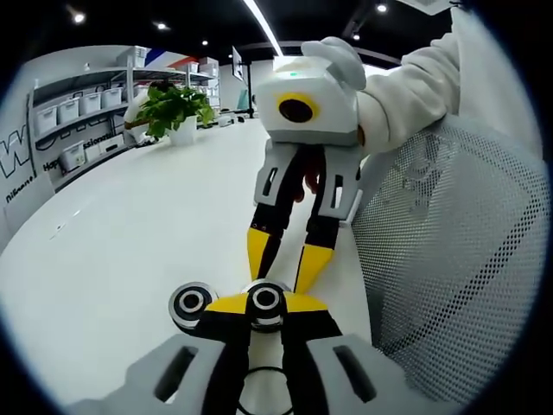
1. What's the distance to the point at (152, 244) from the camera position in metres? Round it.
0.19 m.
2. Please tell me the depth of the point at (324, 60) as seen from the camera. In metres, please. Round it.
0.09 m.
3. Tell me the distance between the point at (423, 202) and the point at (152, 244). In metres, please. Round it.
0.33 m.
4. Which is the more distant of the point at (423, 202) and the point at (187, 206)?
The point at (187, 206).
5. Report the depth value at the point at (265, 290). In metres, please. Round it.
0.13 m.
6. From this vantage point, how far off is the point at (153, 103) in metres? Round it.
0.56 m.
